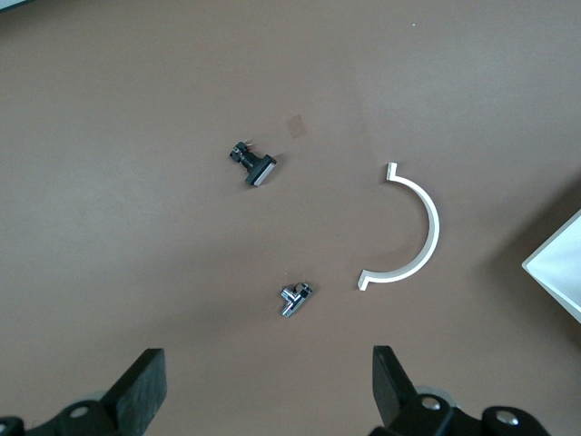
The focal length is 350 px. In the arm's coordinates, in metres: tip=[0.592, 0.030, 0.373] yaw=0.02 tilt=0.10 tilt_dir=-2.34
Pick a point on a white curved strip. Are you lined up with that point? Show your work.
White curved strip: at (398, 274)
Spot straight below the gripper: (303, 223)
Error right in the image ≈ 0.142 m
Error up in the image ≈ -0.077 m
Image right, in the arm's axes = (cos(yaw), sin(yaw)) = (cos(0.02), sin(0.02)) = (1.000, 0.020)
Image up, in the arm's axes = (-sin(yaw), cos(yaw)) = (-0.020, 1.000)
Move = error right * image right + error up * image up = 0.142 * (1.000, 0.020) + (-0.077) * (-0.020, 1.000) = (0.144, -0.074) m
Target = tip + move = (0.592, 0.030) + (0.144, -0.074) = (0.736, -0.044) m
Distance to move = sqrt(0.144^2 + (-0.074)^2) = 0.162 m
Lined up (within 0.02 m)? 0.162 >= 0.02, so no
